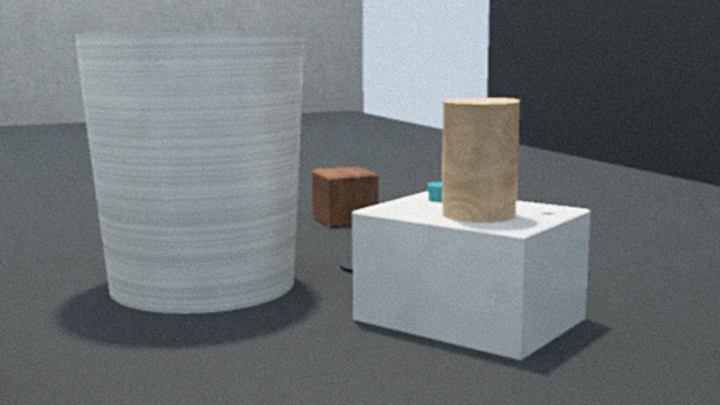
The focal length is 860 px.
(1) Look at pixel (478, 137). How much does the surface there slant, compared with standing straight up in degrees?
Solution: 0
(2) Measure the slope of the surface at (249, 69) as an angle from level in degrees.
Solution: 87
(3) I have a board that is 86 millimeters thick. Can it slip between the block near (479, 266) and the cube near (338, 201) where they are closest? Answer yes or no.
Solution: yes
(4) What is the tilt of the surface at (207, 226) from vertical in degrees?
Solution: 4
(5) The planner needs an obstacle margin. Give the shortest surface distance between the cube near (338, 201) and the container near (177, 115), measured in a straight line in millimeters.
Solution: 77
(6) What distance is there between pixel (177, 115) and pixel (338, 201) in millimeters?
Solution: 173
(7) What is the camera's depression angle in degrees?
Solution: 11
